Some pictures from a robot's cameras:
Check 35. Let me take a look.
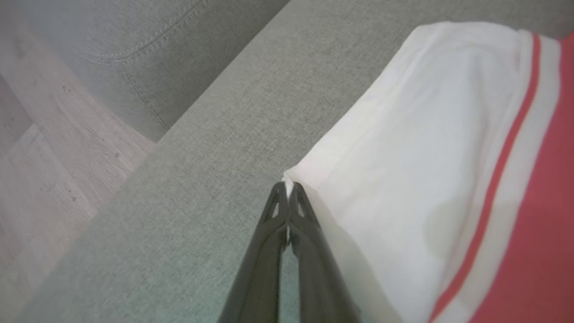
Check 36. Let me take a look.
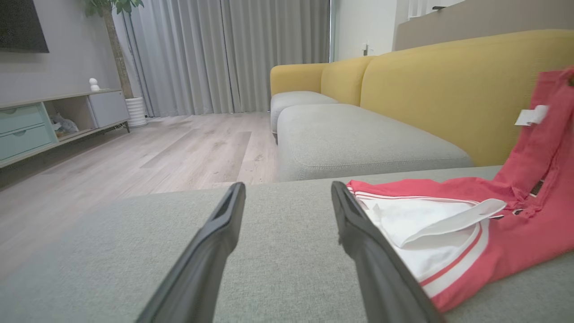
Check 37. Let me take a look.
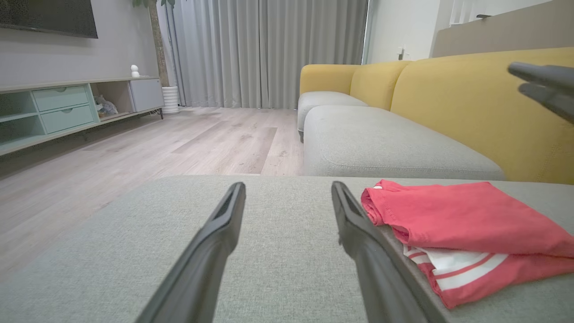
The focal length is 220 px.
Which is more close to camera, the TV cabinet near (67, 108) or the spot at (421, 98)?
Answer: the spot at (421, 98)
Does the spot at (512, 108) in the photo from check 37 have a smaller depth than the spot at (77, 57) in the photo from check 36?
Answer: yes
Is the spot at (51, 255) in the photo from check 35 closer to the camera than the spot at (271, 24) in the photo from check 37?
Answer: yes
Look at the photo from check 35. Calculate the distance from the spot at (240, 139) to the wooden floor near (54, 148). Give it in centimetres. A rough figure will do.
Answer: approx. 79 cm
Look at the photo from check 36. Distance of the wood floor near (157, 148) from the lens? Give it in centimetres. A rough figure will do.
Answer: approx. 188 cm
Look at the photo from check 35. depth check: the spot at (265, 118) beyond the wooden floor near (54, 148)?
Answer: no
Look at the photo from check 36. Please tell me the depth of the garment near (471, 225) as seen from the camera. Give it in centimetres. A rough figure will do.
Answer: approx. 22 cm
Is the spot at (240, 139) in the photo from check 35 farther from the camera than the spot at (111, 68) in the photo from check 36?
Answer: no
